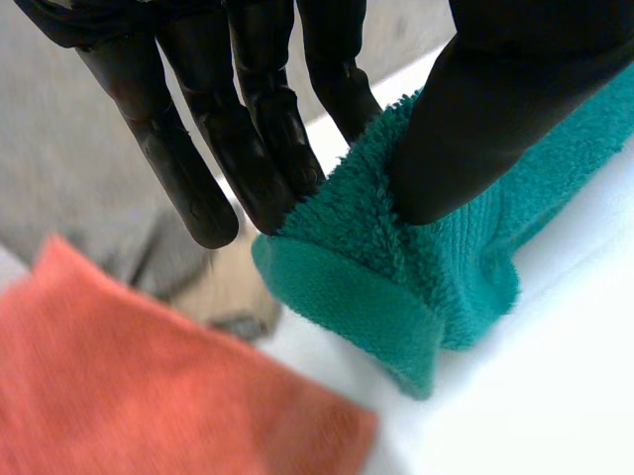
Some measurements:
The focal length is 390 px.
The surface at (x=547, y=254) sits 0.305m from the camera.
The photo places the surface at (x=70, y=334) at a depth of 0.340m.
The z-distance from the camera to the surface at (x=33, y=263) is 0.645m.
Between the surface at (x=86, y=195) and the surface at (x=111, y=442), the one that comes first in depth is the surface at (x=111, y=442).
